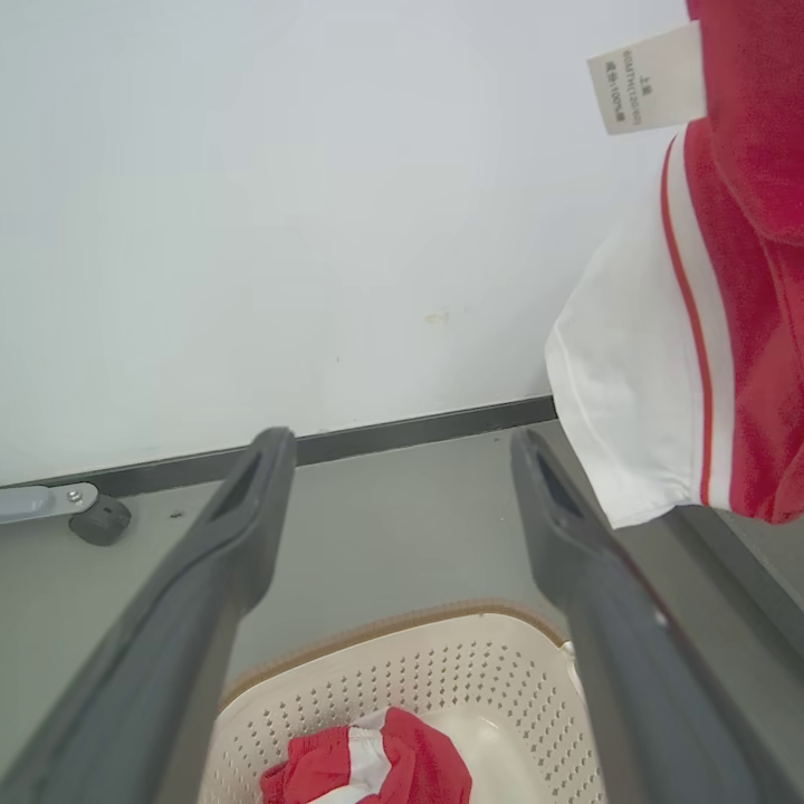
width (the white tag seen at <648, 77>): 3.0 cm
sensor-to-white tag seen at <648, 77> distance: 15.8 cm
